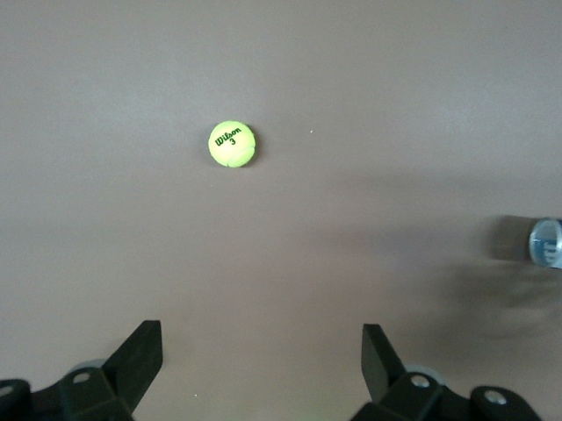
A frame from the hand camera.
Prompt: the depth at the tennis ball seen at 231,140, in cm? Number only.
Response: 48.4

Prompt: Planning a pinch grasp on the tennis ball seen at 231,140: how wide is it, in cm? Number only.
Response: 6.8

